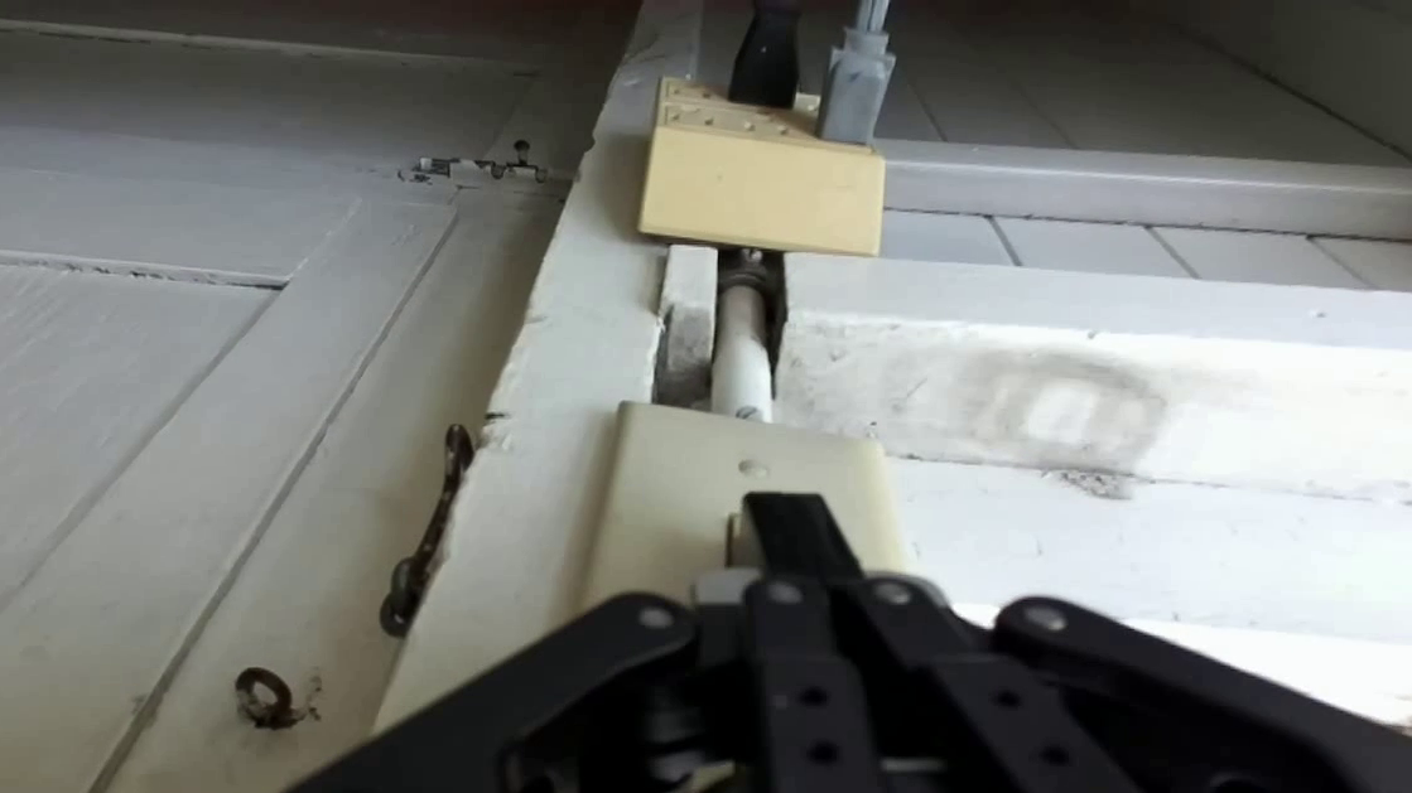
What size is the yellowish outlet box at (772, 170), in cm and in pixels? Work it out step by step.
True size ≈ 8.4 cm
Edge pixels: (650, 155), (884, 184)
Size in pixels = √((884 − 650)² + (184 − 155)²) = 236 px
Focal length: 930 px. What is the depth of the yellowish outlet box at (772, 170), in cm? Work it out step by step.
Distance from the camera = focal length × true size / size in pixels = 930 × 8.4 / 236 = 33.1 cm
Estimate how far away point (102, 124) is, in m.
0.60
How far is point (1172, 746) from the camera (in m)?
0.11
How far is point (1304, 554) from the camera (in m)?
0.28
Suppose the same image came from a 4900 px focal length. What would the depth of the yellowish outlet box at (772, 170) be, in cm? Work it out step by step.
Distance from the camera = focal length × true size / size in pixels = 4900 × 8.4 / 236 = 174.4 cm
